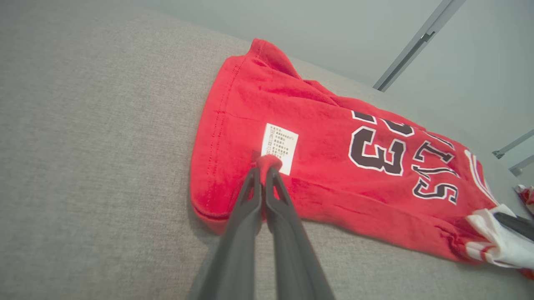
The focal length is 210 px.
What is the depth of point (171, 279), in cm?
10.2
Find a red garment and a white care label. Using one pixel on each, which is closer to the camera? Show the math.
Red garment: at (384, 180), depth ~ 19.7 cm
White care label: at (278, 145), depth ~ 14.2 cm
Depths: 14.2 < 19.7
Answer: white care label
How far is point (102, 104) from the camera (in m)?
0.147
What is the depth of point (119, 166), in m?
0.124
